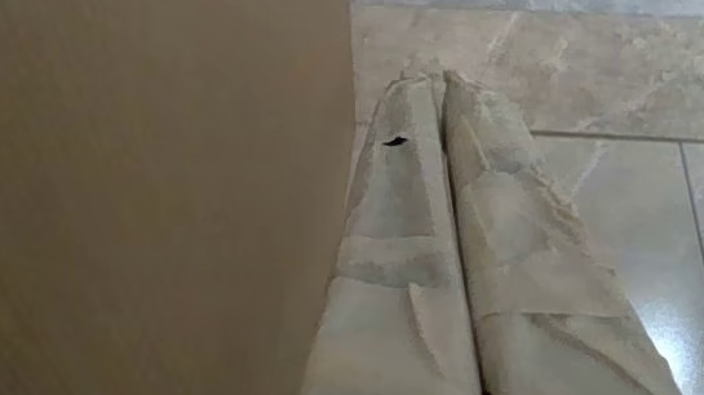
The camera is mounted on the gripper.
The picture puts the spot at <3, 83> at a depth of 20.1 centimeters.
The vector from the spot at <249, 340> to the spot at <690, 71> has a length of 83.8 centimeters.
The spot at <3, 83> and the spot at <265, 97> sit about 31.2 centimeters from each other.
